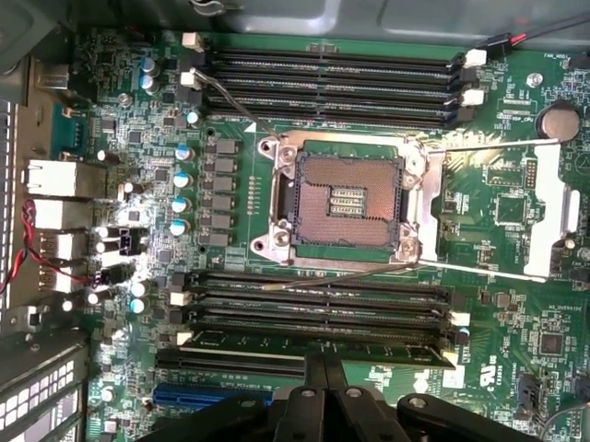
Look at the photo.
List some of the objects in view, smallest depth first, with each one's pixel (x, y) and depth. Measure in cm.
black cable connector: [499, 46], 19.0 cm
black RAM slot: [434, 66], 19.8 cm
blue and silver capacitor: [182, 153], 19.8 cm
blue and silver capacitor: [149, 85], 19.8 cm
blue and silver capacitor: [193, 118], 19.8 cm
blue and silver capacitor: [148, 65], 19.9 cm
blue and silver capacitor: [182, 180], 19.9 cm
blue and silver capacitor: [180, 204], 19.9 cm
blue and silver capacitor: [179, 226], 20.0 cm
black RAM slot: [317, 98], 20.0 cm
black RAM slot: [203, 278], 20.1 cm
blue expansion slot: [167, 394], 20.1 cm
black RAM slot: [314, 75], 20.1 cm
black RAM slot: [165, 358], 20.1 cm
black RAM slot: [396, 305], 20.1 cm
black RAM slot: [289, 112], 20.2 cm
green computer motherboard: [523, 360], 20.4 cm
black RAM slot: [244, 314], 20.4 cm
black RAM slot: [294, 330], 20.6 cm

